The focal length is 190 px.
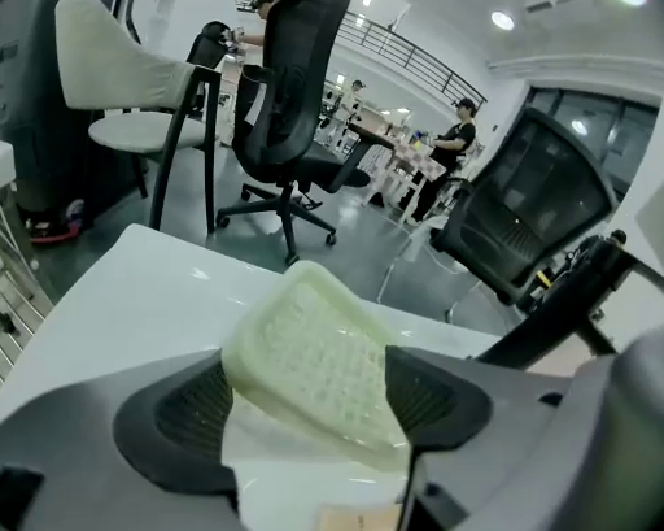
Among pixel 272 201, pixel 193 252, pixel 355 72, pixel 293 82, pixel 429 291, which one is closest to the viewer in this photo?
pixel 193 252

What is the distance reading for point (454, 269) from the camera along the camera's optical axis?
1778mm

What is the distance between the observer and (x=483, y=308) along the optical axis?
1.53m

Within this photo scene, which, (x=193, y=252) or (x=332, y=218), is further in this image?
(x=332, y=218)

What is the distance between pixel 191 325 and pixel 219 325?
1.8cm

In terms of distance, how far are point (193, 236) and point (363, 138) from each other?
2.657 feet

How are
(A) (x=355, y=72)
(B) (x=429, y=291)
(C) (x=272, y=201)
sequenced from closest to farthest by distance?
(C) (x=272, y=201) < (B) (x=429, y=291) < (A) (x=355, y=72)

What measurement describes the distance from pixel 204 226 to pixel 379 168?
5.112ft

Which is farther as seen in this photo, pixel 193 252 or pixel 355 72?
pixel 355 72

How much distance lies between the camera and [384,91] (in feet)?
12.84

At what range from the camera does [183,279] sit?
4.50 inches

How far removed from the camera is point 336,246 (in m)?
1.18

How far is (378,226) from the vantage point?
1692 mm

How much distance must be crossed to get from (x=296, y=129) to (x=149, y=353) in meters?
0.67

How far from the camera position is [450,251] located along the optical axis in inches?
27.95

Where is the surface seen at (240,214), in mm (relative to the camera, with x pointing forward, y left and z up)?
(975, 496, 274)

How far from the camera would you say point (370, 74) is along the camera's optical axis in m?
3.63

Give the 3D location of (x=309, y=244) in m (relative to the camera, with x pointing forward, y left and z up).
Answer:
(1.064, 0.124, 0.114)

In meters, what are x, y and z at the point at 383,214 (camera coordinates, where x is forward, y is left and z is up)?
(1.991, -0.540, 0.524)

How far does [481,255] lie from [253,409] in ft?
2.81

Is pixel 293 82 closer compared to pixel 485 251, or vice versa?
pixel 293 82

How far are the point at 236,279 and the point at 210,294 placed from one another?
0.072ft

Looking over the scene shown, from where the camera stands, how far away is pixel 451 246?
27.19 inches
